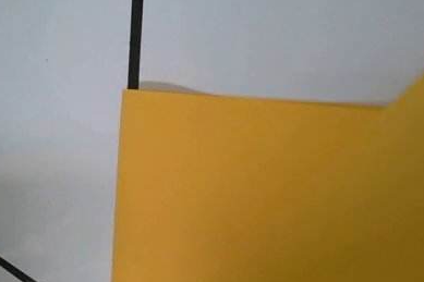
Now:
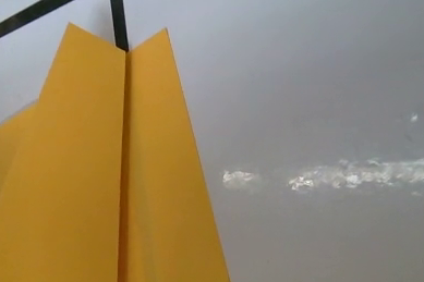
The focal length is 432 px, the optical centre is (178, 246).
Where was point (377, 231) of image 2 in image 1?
out of view
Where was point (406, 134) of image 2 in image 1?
out of view
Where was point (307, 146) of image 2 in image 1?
out of view
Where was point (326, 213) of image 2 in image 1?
out of view
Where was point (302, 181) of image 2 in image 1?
out of view
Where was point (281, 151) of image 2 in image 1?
out of view
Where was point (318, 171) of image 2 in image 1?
out of view
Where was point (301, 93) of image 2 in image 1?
out of view
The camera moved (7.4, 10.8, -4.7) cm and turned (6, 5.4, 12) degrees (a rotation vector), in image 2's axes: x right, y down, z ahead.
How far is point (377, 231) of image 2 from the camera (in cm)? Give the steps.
Match in image 1: out of view, so can't triangulate
Estimated depth: about 7.3 cm
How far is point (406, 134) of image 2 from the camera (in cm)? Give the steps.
Match in image 1: out of view, so can't triangulate
Estimated depth: about 6.7 cm
